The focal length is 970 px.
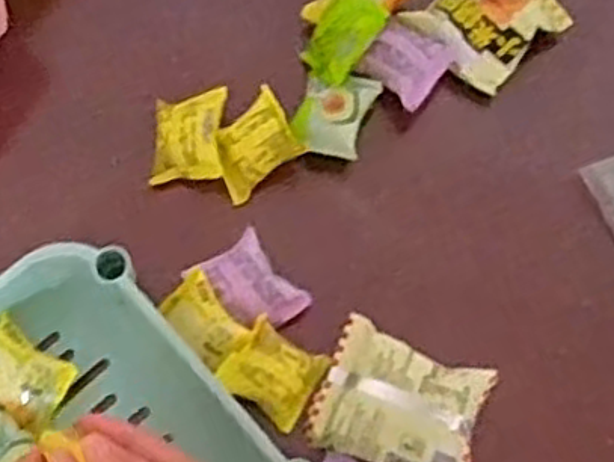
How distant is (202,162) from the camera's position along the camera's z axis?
2.296 ft

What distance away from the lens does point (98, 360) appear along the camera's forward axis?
674 mm

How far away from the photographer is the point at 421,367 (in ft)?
2.193

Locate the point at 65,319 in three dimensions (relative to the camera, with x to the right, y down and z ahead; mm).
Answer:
(-172, 63, 683)

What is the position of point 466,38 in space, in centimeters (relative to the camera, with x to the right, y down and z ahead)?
(11.8, -14.4, 73.2)

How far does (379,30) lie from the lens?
2.326ft

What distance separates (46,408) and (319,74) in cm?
31.1

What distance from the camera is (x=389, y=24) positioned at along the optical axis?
28.83 inches

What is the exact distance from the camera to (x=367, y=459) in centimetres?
65.4

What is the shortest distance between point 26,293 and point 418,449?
0.908 feet

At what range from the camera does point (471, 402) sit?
0.666 m

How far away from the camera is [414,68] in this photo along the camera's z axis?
0.717 meters

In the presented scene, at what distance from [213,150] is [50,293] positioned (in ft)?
0.509

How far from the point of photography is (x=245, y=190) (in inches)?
27.90

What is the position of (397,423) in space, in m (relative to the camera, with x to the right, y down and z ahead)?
(0.056, 0.123, 0.652)
